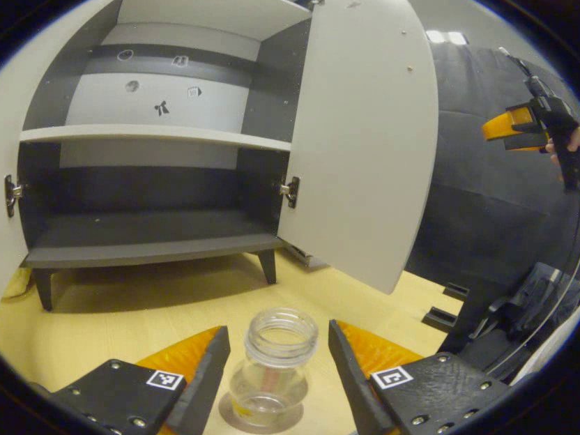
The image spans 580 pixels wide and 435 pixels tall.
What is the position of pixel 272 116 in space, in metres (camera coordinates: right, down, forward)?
(-0.039, -0.279, 0.492)

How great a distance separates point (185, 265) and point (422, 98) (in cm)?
59.3

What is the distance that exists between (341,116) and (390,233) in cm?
22.5

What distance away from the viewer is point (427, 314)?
40.1cm

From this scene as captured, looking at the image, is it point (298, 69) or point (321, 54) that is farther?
point (298, 69)

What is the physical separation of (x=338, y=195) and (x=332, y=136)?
114mm

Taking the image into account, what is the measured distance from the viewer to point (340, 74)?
0.313 metres

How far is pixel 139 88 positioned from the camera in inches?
15.49

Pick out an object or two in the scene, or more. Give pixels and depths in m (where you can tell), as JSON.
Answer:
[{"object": "grey cabinet", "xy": [153, 240], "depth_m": 0.367}, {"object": "round coaster", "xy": [259, 428]}]

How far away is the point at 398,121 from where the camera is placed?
251 mm

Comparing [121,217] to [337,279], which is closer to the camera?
[121,217]

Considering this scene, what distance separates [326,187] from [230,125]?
1.371 ft

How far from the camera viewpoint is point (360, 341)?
4.45 inches

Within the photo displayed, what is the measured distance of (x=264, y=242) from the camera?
16.90 inches

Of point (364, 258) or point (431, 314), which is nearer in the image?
point (364, 258)

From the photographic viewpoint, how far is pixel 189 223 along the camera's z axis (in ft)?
1.530

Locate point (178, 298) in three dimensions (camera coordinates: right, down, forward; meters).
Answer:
(-0.214, 0.181, 0.367)

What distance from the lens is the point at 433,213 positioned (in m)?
0.925
